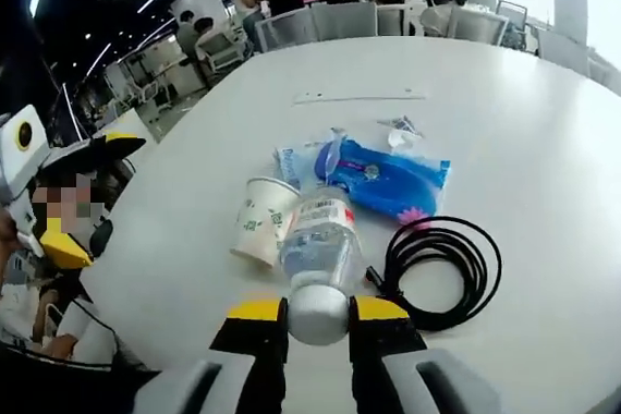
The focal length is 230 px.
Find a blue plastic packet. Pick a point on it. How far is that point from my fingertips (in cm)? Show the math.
Where the fingertips would meet: pixel (330, 289), depth ≈ 12.8 cm
Blue plastic packet: pixel (401, 187), depth ≈ 24.5 cm
Forward = object depth - fingertip depth = 24.5 - 12.8 = 11.7 cm
Right of the fingertips ≈ 8.9 cm
Down from the fingertips ≈ -6.4 cm
Distance = sqrt(forward^2 + right^2 + down^2) = sqrt(11.7^2 + 8.9^2 + (-6.4)^2) = 16.0 cm
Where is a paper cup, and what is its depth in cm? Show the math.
Pixel: (264, 220)
Edge pixels: (249, 257), (277, 180)
Size in the image = sqrt((277 - 249)^2 + (257 - 180)^2) = 82 px
True size ≈ 8.8 cm
Distance = focal length * true size / size in the image = 230 * 8.8 / 82 = 24.7 cm
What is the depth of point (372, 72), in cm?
54.1
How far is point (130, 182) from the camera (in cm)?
52.6
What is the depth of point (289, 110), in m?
0.495
